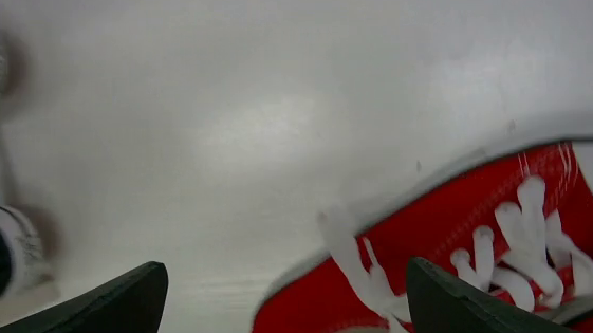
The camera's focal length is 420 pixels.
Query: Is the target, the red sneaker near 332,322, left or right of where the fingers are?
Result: right
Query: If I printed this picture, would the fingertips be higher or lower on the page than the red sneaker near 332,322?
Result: higher
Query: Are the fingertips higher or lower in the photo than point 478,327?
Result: higher
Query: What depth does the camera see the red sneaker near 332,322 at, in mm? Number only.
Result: 230
